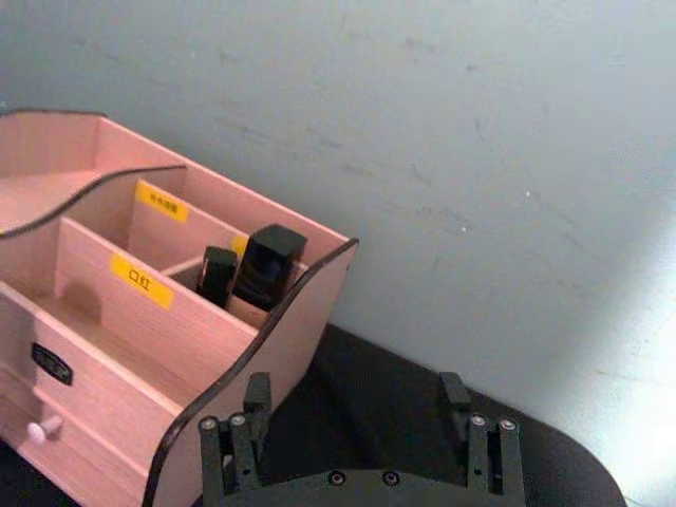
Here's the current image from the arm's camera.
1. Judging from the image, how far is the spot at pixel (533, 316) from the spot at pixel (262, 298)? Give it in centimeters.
28.3 centimeters.
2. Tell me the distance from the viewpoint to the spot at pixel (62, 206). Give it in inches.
10.6 inches.
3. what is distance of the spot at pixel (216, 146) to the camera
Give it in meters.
0.438 meters.
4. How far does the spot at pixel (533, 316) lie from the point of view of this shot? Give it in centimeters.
40.2 centimeters.
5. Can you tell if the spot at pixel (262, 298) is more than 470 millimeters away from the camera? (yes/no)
No.
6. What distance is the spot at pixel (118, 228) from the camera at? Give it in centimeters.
31.8 centimeters.
